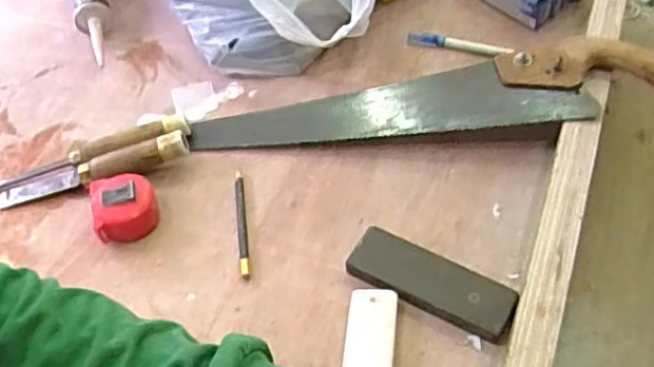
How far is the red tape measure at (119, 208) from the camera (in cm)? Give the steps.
Opposite edges: (90, 208), (159, 208)
Physical size across the line of sight ≈ 6.9 cm
Size in pixels = 159 − 90 = 69 px
Focal length ≈ 660 px
Distance = focal length × physical size / size in pixels = 660 × 6.9 / 69 = 66.0 cm
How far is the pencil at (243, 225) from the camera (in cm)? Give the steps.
Opposite edges: (238, 172), (245, 279)
Physical size across the line of sight ≈ 10.7 cm
Size in pixels = √((245 − 238)² + (279 − 172)²) = 107 px
Distance = focal length × physical size / size in pixels = 660 × 10.7 / 107 = 66.0 cm
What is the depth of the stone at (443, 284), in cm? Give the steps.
Opposite edges: (354, 248), (511, 319)
Physical size across the line of sight ≈ 15.7 cm
Size in pixels = √((511 − 354)² + (319 − 248)²) = 172 px
Distance = focal length × physical size / size in pixels = 660 × 15.7 / 172 = 60.2 cm
